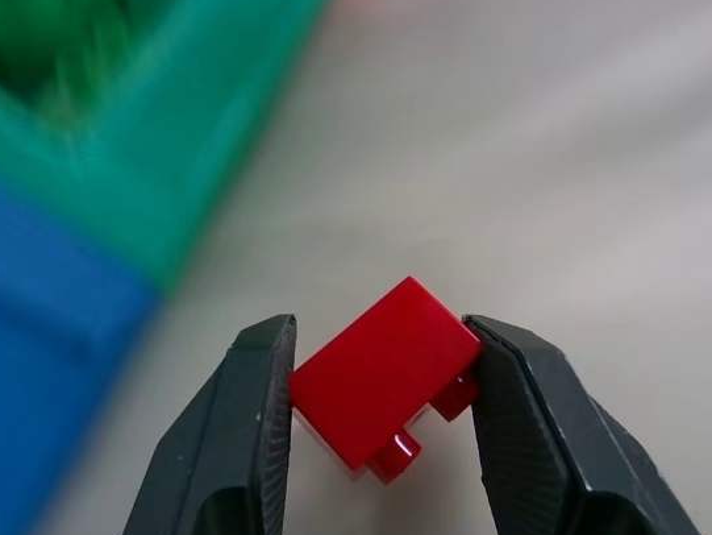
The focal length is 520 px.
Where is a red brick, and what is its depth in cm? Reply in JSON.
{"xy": [383, 372], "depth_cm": 9.3}
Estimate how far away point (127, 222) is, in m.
0.124
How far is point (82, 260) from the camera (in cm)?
11.6
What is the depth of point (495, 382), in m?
0.087
